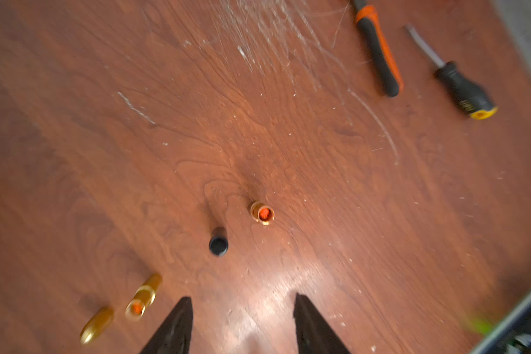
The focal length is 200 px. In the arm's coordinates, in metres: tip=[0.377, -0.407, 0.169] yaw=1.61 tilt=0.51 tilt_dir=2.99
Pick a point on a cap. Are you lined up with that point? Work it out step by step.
Cap: at (219, 243)
Where the gripper would land: (232, 233)
Error right in the picture ≈ -0.015 m
Error up in the picture ≈ -0.001 m
Picture right, in the arm's axes = (cos(yaw), sin(yaw)) = (cos(1.61), sin(1.61)) = (-0.039, 0.999)
Picture up, in the arm's axes = (-sin(yaw), cos(yaw)) = (-0.999, -0.039)
Move = error right × picture right + error up × picture up = -0.015 × (-0.039, 0.999) + (-0.001) × (-0.999, -0.039) = (0.002, -0.015) m
New position = tip + move = (0.377, -0.407) + (0.002, -0.015) = (0.379, -0.422) m
Length of the move = √(0.002² + (-0.015)²) = 0.015 m
Lined up (within 0.02 m)? 0.015 < 0.02, so yes
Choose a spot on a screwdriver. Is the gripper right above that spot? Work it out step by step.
Screwdriver: at (463, 91)
Where the gripper would land: (232, 233)
Error right in the picture ≈ 0.310 m
Error up in the picture ≈ 0.176 m
Picture right, in the arm's axes = (cos(yaw), sin(yaw)) = (cos(1.61), sin(1.61)) = (-0.039, 0.999)
Picture up, in the arm's axes = (-sin(yaw), cos(yaw)) = (-0.999, -0.039)
Move = error right × picture right + error up × picture up = 0.310 × (-0.039, 0.999) + 0.176 × (-0.999, -0.039) = (-0.188, 0.303) m
New position = tip + move = (0.377, -0.407) + (-0.188, 0.303) = (0.189, -0.104) m
Length of the move = √((-0.188)² + 0.303²) = 0.357 m
Lined up (within 0.02 m)? 0.357 ≥ 0.02, so no
